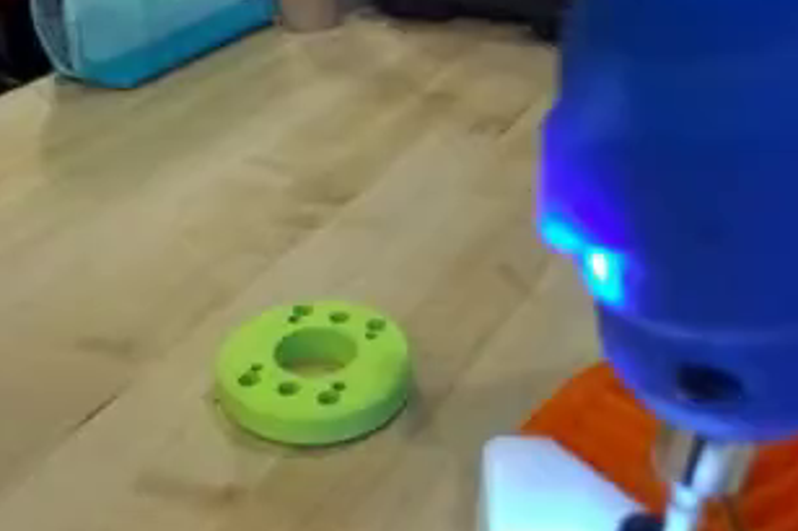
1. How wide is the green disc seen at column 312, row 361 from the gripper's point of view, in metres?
It's about 0.085 meters across.
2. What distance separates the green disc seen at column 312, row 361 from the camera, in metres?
Looks like 0.446 meters.
